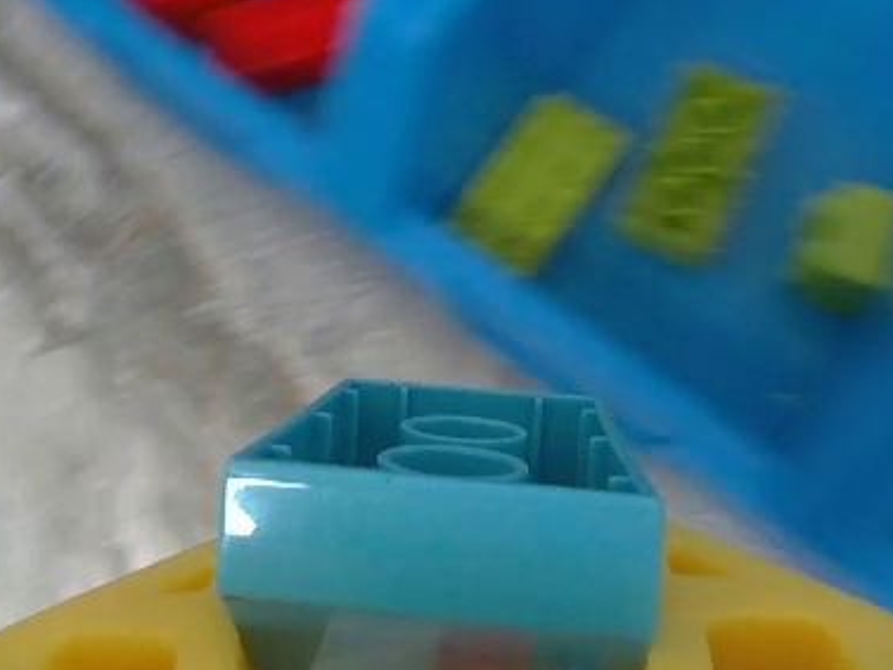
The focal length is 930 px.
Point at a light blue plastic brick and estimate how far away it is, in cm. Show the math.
Pixel: (410, 524)
Edge pixels: (218, 563), (657, 597)
Size in pixels = sqrt((657 - 218)^2 + (597 - 563)^2) = 440 px
True size ≈ 3.1 cm
Depth = focal length * true size / size in pixels = 930 * 3.1 / 440 = 6.6 cm
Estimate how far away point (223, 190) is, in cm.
34.5
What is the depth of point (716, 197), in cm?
29.9
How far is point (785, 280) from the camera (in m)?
0.307
